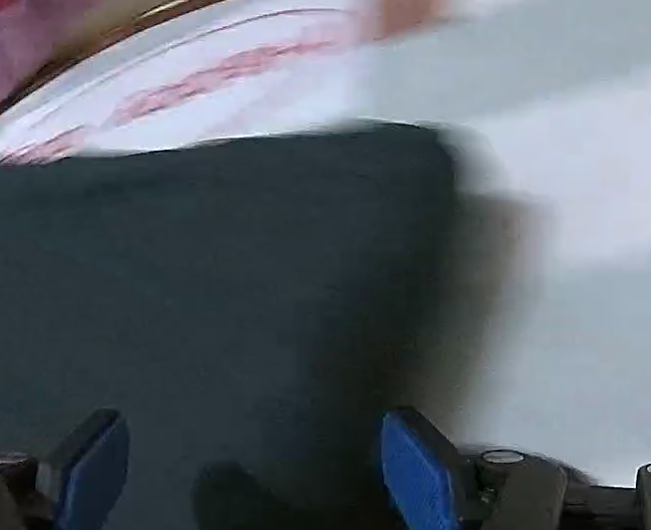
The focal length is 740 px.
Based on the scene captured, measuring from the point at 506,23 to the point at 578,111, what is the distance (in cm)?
6.3

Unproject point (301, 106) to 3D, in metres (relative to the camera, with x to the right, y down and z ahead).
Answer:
(-0.010, -0.070, 0.327)

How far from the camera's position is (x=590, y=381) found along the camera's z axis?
19.3 centimetres

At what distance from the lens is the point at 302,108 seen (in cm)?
32.5

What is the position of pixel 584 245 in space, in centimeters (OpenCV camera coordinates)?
(7.8, -0.6, 21.6)

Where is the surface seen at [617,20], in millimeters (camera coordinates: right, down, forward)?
(110, -90, 255)

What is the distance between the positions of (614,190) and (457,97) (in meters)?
0.080

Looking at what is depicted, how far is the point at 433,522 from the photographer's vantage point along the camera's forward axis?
0.322ft

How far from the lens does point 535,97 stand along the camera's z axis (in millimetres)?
258

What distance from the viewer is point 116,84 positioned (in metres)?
0.436

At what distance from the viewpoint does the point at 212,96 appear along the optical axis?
36.9 cm

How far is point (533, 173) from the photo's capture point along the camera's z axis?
0.790 ft

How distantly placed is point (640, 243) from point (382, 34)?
167 millimetres

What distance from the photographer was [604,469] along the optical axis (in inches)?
6.98

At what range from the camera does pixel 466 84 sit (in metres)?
0.280
